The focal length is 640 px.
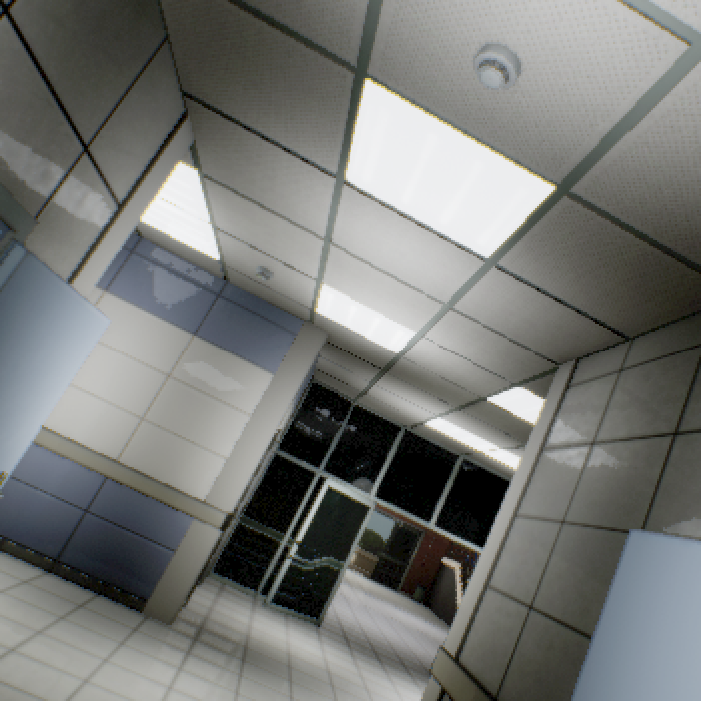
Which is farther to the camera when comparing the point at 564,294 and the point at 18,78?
the point at 564,294

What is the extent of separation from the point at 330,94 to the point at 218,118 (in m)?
1.04

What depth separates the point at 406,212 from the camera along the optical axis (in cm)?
368

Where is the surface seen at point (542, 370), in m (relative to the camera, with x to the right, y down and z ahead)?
(1.57, 0.16, 4.97)

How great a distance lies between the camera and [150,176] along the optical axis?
3.90 metres

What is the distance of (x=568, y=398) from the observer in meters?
4.29

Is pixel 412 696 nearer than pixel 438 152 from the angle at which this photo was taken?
No

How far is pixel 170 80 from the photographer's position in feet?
11.7

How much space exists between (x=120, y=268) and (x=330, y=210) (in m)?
3.69

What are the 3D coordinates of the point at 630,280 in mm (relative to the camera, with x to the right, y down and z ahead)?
(1454, -364, 3120)

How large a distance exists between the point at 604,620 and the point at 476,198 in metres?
2.00

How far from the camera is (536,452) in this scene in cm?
430

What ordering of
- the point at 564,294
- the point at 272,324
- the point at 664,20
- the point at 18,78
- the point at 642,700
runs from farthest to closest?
1. the point at 272,324
2. the point at 564,294
3. the point at 18,78
4. the point at 642,700
5. the point at 664,20

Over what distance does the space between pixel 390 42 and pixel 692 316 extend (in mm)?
2038

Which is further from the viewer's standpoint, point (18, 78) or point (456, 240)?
point (456, 240)

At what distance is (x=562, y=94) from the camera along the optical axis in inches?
87.9

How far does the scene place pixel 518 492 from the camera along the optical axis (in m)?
4.26

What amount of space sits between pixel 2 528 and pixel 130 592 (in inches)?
51.9

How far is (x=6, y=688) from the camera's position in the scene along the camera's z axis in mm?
3936

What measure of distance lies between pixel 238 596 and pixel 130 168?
7.23 meters

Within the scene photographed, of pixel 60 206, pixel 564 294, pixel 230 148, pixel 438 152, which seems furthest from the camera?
pixel 230 148

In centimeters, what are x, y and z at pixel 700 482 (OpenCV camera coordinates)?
(143, 54, 243)

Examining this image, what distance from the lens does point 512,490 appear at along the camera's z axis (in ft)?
14.4
